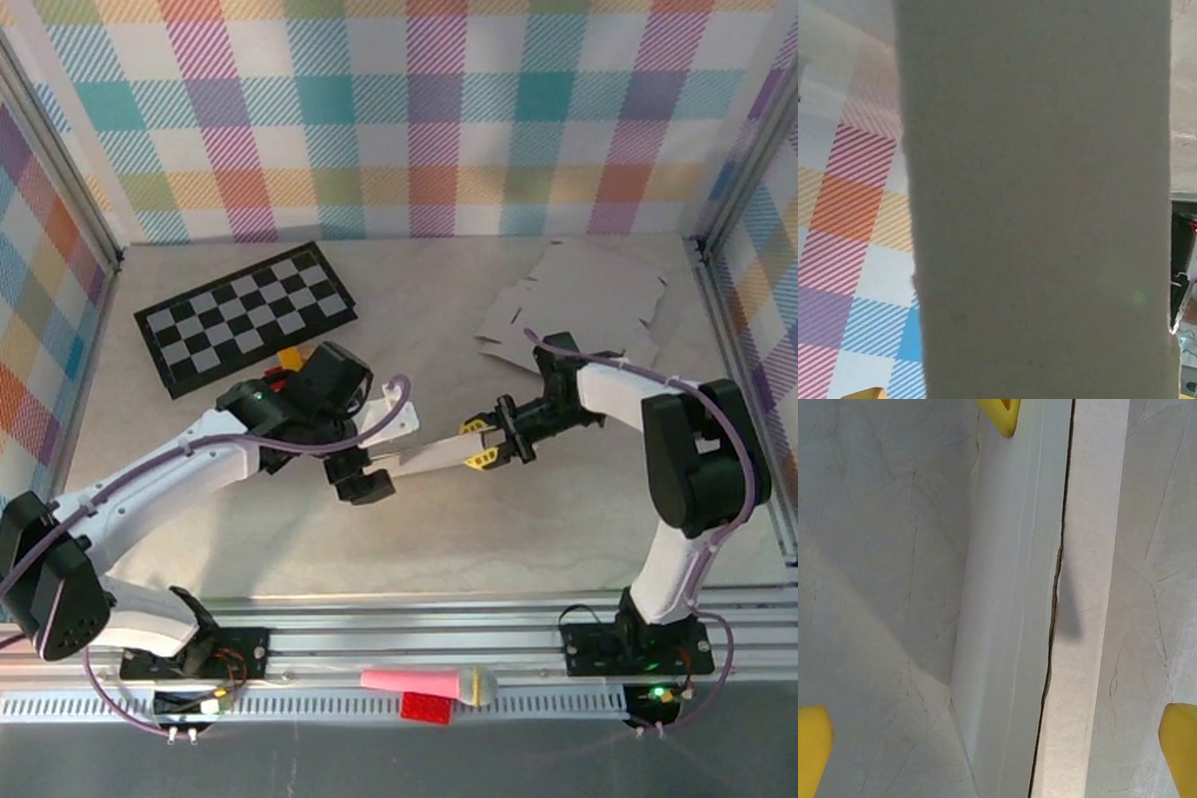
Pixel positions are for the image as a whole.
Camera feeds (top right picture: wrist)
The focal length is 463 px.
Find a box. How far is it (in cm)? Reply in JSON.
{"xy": [1038, 182], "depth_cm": 4.9}
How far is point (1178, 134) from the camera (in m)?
0.214
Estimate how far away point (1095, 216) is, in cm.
5.1
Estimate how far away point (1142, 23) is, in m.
0.048
